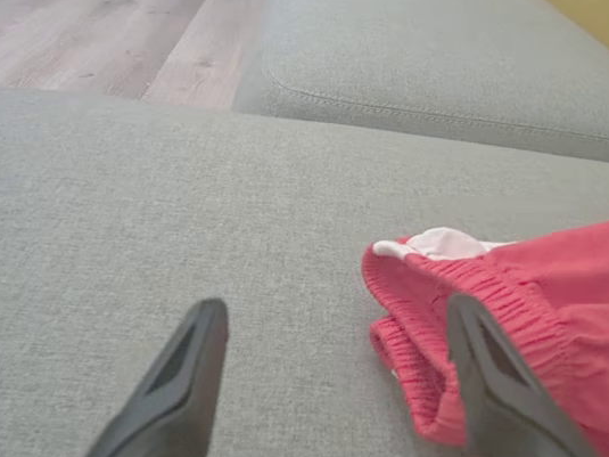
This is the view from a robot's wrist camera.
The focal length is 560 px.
**which is nearer, the surface at (114, 84) or the surface at (565, 149)
A. the surface at (565, 149) B. the surface at (114, 84)**
A

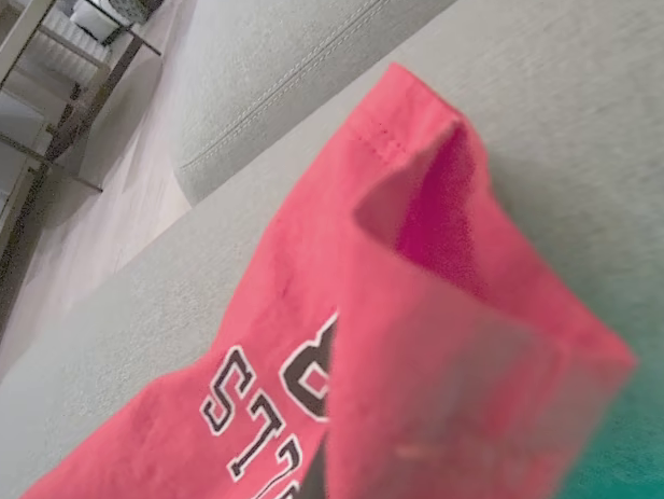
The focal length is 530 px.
**which is nearer, the surface at (235, 150) or the surface at (607, 162)
A. the surface at (235, 150) B. the surface at (607, 162)**
B

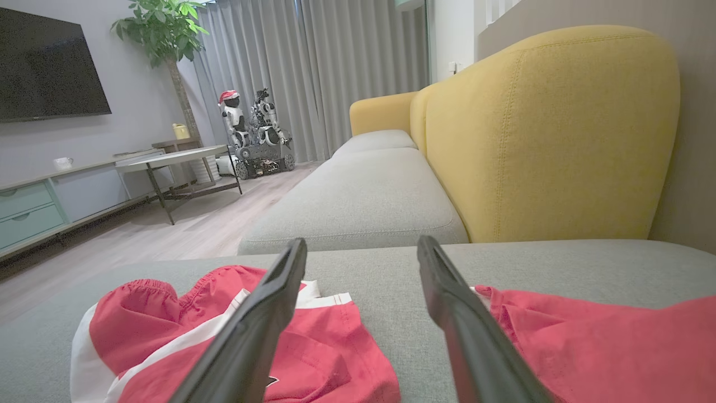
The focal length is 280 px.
**which is nearer, the surface at (142, 220) or the surface at (301, 44)
A. the surface at (142, 220) B. the surface at (301, 44)**
A

